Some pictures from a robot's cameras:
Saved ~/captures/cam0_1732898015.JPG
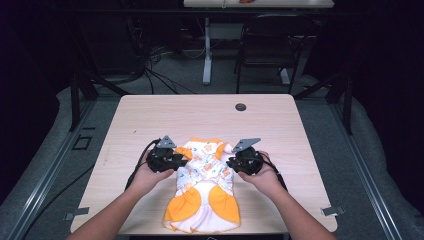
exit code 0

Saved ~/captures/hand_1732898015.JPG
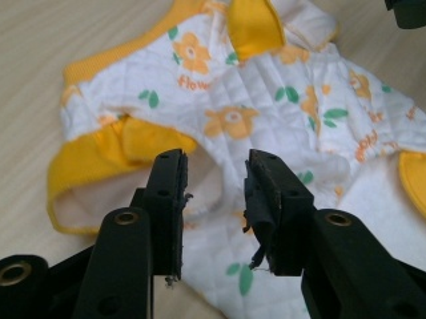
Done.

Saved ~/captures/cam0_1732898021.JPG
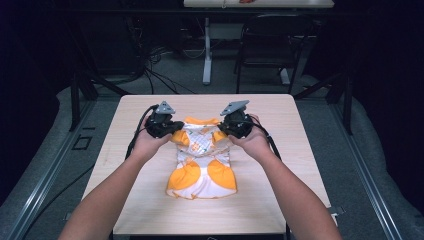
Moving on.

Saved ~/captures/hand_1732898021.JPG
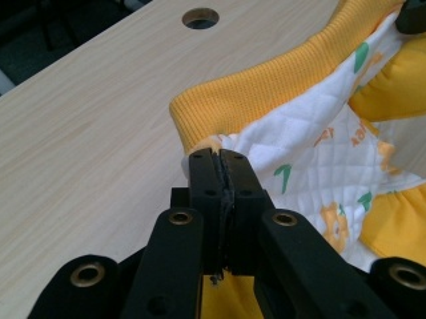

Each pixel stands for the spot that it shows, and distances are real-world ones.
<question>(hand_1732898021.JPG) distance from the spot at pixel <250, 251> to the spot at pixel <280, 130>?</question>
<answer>44mm</answer>
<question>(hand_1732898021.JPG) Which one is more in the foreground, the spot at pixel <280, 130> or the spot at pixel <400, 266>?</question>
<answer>The spot at pixel <400, 266></answer>
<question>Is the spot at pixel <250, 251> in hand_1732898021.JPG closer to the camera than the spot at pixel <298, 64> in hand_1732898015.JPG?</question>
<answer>Yes</answer>
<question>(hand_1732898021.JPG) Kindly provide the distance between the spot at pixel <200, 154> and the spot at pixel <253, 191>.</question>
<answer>24mm</answer>
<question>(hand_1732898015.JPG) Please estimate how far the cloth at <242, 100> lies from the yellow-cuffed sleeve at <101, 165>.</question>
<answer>85mm</answer>
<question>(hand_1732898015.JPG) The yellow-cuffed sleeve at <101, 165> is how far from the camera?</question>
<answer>139mm</answer>
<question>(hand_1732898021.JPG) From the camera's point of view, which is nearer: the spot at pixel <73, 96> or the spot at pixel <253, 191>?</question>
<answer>The spot at pixel <253, 191></answer>
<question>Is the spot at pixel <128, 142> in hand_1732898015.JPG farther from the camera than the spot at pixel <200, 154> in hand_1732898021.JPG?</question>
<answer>Yes</answer>
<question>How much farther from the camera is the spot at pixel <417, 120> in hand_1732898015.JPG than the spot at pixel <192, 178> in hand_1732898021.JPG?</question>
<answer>116mm</answer>
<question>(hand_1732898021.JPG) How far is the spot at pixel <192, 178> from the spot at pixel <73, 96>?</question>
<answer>283mm</answer>
